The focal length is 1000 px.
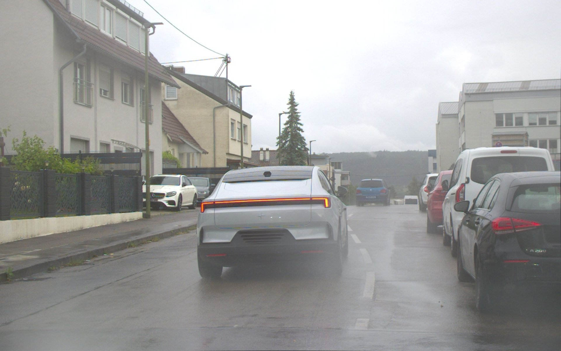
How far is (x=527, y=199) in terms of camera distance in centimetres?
974

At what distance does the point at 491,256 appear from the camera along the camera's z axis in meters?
9.75

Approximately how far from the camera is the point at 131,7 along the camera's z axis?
43054 millimetres

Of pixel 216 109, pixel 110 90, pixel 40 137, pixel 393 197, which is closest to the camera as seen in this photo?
pixel 40 137

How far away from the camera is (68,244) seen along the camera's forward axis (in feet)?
67.9

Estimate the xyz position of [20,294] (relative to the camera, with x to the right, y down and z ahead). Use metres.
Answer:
(-3.39, 1.59, 13.13)

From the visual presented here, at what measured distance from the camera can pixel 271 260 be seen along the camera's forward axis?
12.6 meters

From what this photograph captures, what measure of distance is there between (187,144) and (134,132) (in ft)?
68.1

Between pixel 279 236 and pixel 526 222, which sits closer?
pixel 526 222

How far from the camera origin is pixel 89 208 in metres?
25.9

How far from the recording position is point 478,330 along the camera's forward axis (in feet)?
31.1

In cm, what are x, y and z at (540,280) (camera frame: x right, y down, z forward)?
(251, 103, 960)

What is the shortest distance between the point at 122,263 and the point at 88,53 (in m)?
20.7

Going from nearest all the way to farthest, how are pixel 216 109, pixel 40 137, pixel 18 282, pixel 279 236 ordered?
pixel 279 236 < pixel 18 282 < pixel 40 137 < pixel 216 109

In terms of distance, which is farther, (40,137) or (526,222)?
(40,137)

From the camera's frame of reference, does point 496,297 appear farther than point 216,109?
No

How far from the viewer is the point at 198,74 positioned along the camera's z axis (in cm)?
7077

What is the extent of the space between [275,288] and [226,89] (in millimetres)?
58579

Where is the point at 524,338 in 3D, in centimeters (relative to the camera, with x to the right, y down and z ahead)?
(232, 156, 943)

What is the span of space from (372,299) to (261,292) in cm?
163

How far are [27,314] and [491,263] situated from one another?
5.00m

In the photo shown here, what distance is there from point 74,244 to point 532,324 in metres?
13.0

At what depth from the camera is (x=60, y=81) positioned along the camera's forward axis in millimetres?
34345
